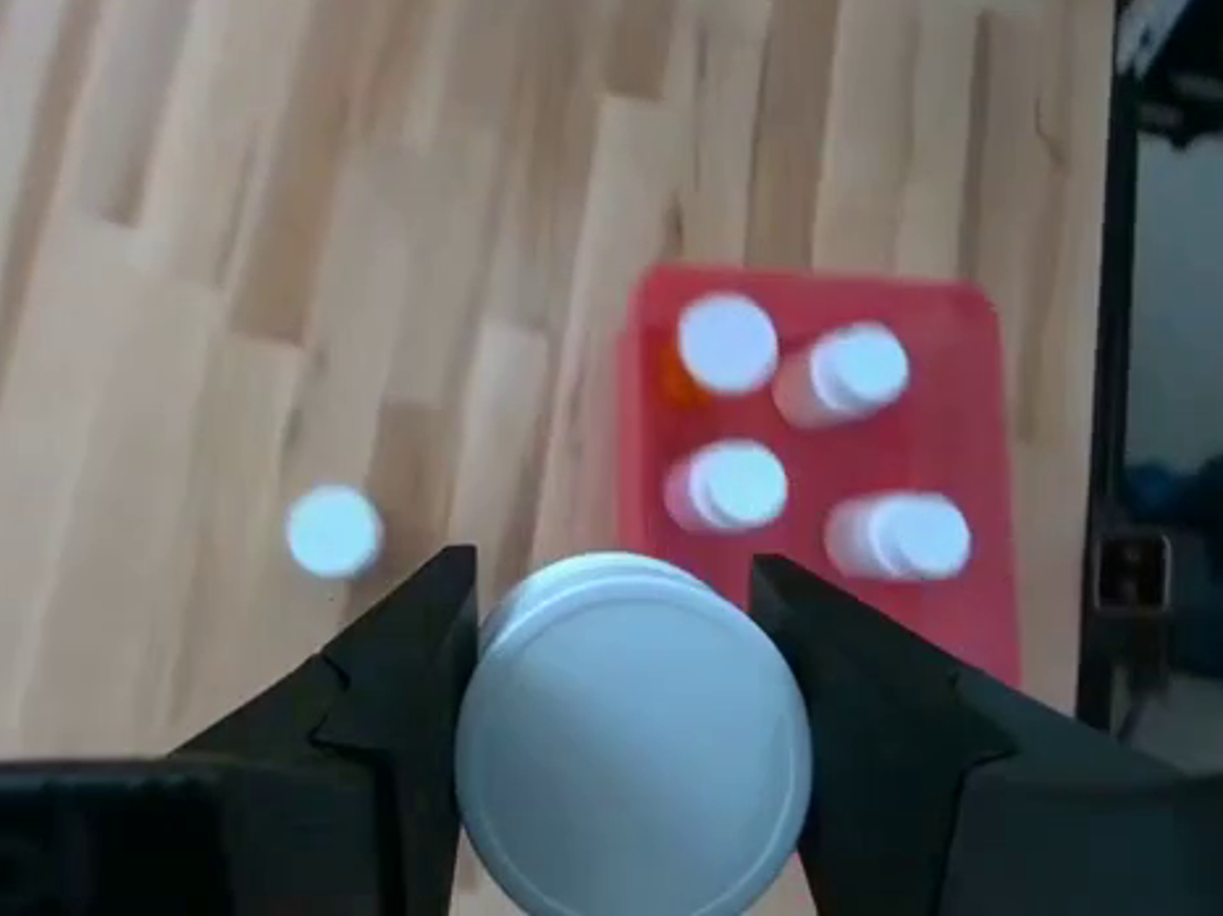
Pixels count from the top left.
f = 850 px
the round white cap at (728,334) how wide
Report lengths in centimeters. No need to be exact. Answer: 5cm
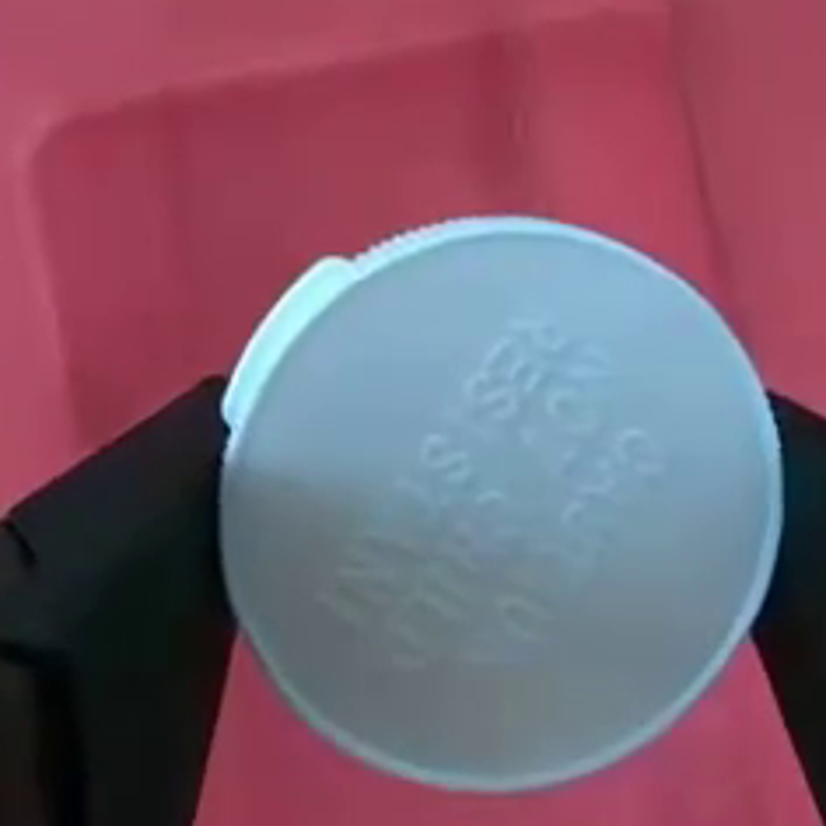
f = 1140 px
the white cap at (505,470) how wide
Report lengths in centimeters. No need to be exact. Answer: 4cm
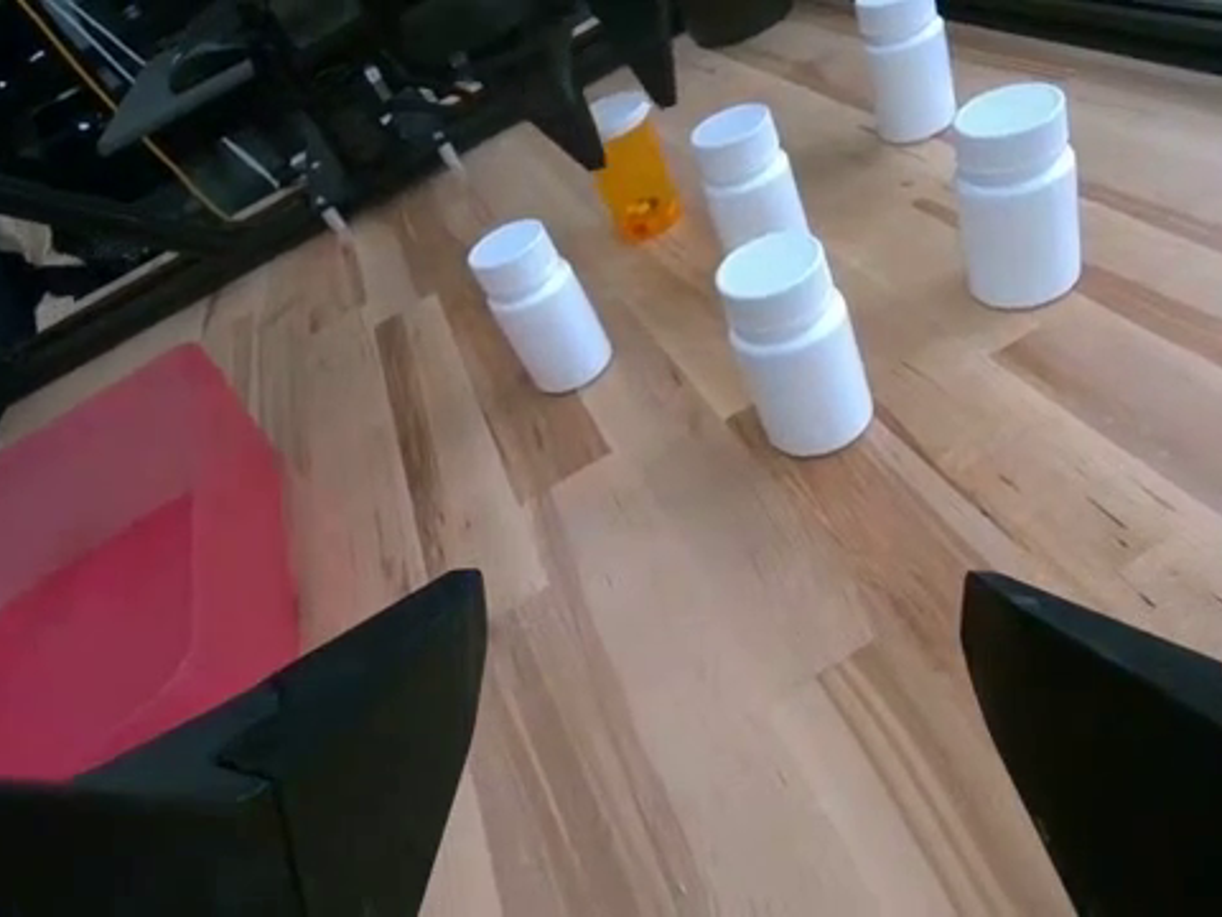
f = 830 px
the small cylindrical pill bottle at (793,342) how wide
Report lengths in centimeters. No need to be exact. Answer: 4cm
